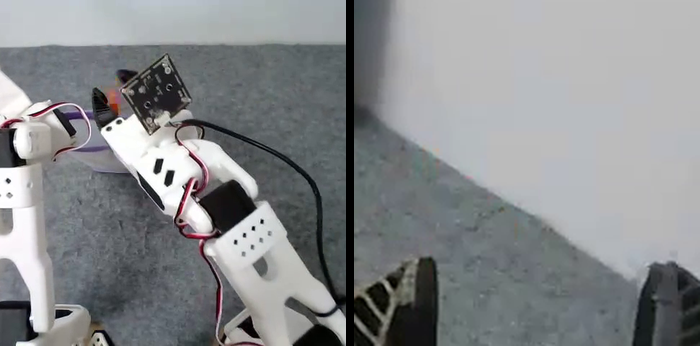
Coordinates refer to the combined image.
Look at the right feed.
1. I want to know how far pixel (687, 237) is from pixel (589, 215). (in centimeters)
7 cm
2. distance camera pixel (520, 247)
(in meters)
0.54 m
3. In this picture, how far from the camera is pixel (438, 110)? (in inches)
24 in
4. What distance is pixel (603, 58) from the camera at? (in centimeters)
51 cm
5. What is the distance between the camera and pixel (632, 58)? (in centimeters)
50 cm
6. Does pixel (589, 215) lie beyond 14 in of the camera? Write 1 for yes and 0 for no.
1
